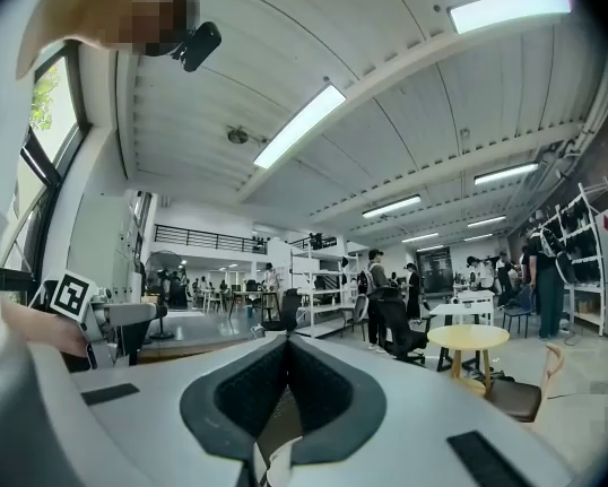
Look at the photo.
<question>Camera distance of the spot at (322, 296)? No need to be exact.</question>
<answer>4.1 m</answer>
<question>Estimate the real-world distance between the spot at (413, 156) and the spot at (322, 296). No need to be exact.</question>
<answer>3.4 m</answer>
<question>Could you estimate how far the spot at (208, 332) is from the camera? No need to be exact.</question>
<answer>2.5 m</answer>
